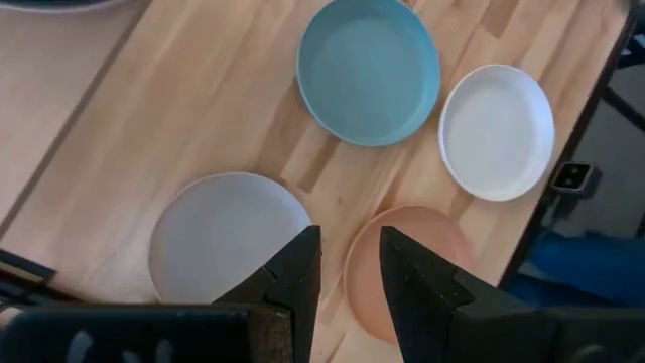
**What is the distance between the camera and the surface at (473, 73) (millimeters)?**
434 mm

**What's the camera depth reading for the surface at (192, 217) (millimeters)?**
371 mm

**How much greater is the camera distance to the surface at (455, 245) than to the surface at (100, 240) (millimeters)?**
110 mm

